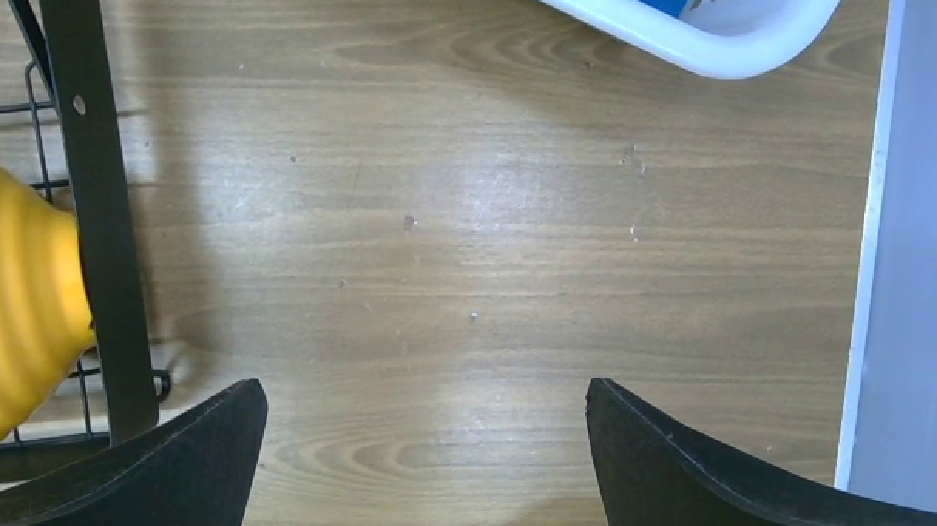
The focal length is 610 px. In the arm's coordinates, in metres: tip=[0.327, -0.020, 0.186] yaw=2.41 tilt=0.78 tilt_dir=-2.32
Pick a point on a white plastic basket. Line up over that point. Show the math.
White plastic basket: pixel (760, 5)
Spot straight below the gripper: (427, 319)
Gap right in the image ≈ 0.125 m
Gap up in the image ≈ 0.126 m
Image right, in the arm's axes = (cos(yaw), sin(yaw)) = (cos(2.41), sin(2.41)) = (-0.744, 0.668)
Image up, in the arm's axes = (-sin(yaw), cos(yaw)) = (-0.668, -0.744)
Move = gap right × image right + gap up × image up = 0.125 × (-0.744, 0.668) + 0.126 × (-0.668, -0.744) = (-0.177, -0.010) m
Goal = tip + move = (0.327, -0.020) + (-0.177, -0.010) = (0.150, -0.030) m
Length of the move = √((-0.177)² + (-0.010)²) = 0.177 m
Lined up before the move (within 0.02 m)? 0.177 ≥ 0.02, so no
